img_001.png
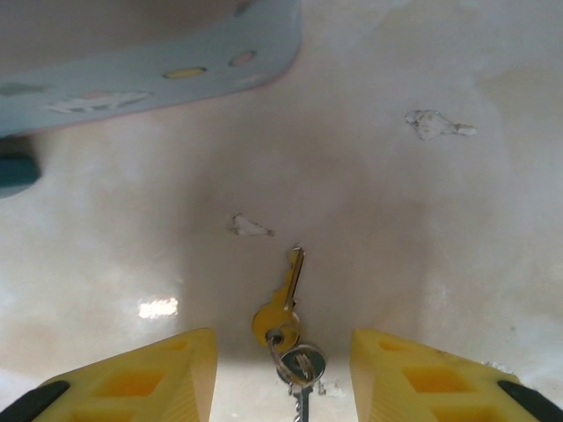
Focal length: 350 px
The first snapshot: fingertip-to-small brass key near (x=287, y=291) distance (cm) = 1.4
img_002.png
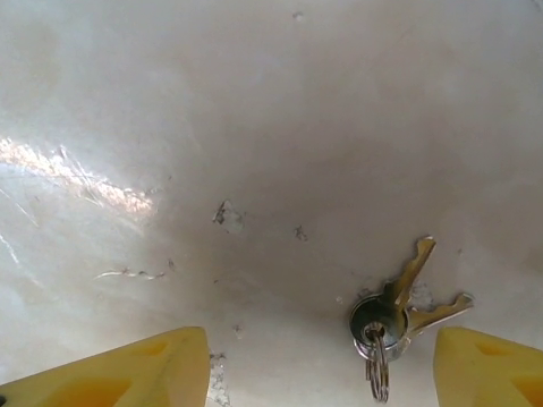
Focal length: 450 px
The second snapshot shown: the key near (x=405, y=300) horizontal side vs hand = right
